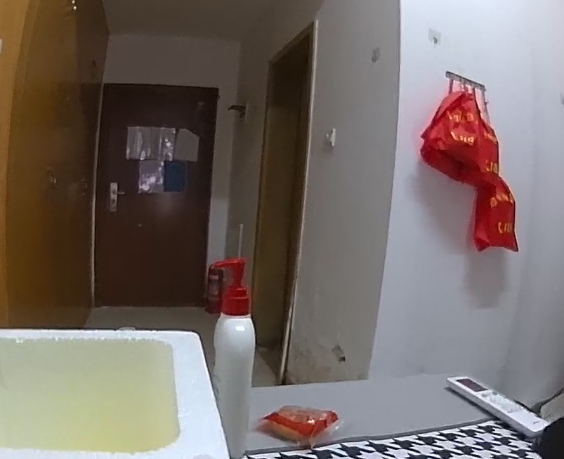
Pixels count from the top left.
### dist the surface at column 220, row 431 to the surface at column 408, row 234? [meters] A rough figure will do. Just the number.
1.4

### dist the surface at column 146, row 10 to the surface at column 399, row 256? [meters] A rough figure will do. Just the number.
3.0

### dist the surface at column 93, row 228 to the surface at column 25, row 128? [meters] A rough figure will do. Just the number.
2.4

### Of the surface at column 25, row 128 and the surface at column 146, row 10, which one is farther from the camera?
surface at column 146, row 10

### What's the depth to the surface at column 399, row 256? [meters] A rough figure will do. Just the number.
1.5

